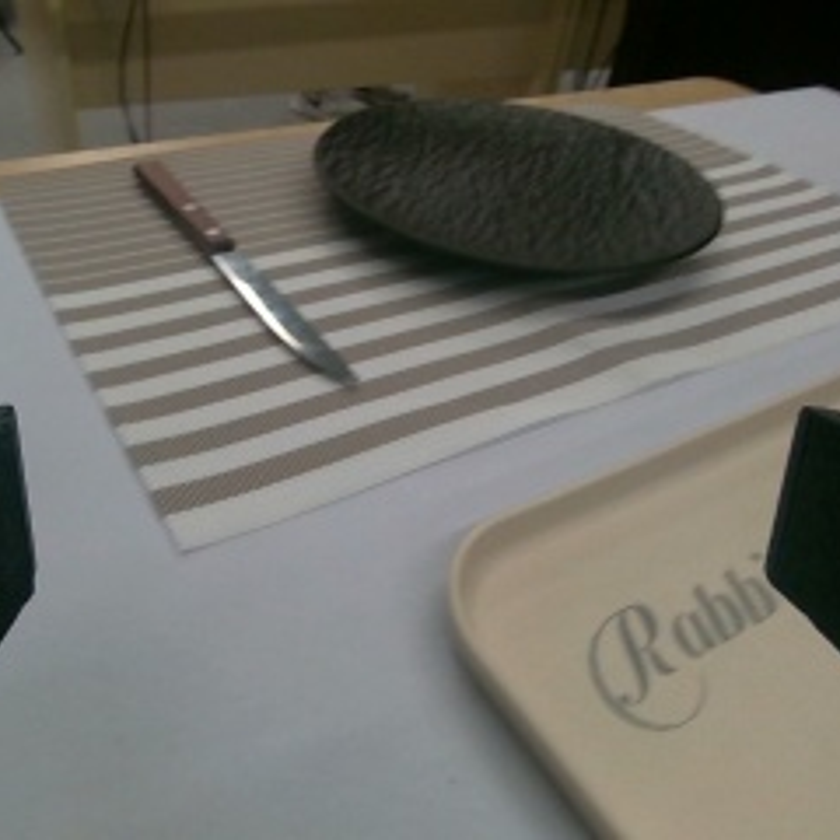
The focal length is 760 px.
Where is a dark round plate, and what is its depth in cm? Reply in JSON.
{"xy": [516, 183], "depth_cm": 41.6}
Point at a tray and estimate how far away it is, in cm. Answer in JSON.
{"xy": [708, 726], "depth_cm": 18.4}
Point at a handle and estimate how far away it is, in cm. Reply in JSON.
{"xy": [201, 229], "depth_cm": 35.0}
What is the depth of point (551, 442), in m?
0.263
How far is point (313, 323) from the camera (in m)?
0.312
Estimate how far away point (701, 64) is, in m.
1.273
